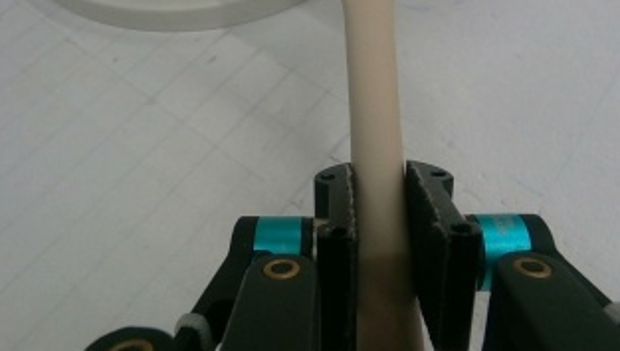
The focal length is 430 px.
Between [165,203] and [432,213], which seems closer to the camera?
[432,213]

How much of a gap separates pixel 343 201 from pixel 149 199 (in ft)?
0.36

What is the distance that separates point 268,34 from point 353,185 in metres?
0.13

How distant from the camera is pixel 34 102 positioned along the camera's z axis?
0.19 meters

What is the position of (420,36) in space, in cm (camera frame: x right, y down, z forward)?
(5.1, -6.3, 19.4)

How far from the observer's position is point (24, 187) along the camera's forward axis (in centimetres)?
17.2

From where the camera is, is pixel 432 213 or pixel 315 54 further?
pixel 315 54

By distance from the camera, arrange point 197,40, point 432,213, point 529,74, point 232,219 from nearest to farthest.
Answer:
point 432,213 → point 232,219 → point 529,74 → point 197,40

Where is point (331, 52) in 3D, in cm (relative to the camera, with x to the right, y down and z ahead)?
(1.0, -5.5, 19.3)

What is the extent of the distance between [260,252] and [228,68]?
0.452 ft

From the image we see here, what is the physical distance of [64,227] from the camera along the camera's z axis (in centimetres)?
16.3

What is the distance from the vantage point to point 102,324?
0.15 m

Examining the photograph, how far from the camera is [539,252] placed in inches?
2.63

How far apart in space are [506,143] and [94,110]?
0.17 m

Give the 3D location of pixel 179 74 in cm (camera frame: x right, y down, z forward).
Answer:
(-5.7, -4.4, 19.3)

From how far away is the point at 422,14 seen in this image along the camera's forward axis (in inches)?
7.89

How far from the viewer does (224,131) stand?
17.8cm

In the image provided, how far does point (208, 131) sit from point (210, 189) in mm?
26

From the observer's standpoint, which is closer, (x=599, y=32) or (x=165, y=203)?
(x=165, y=203)

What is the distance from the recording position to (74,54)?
203 mm

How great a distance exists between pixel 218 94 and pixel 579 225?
150 mm

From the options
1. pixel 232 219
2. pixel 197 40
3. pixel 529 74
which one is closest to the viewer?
pixel 232 219

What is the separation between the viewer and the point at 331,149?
171 millimetres
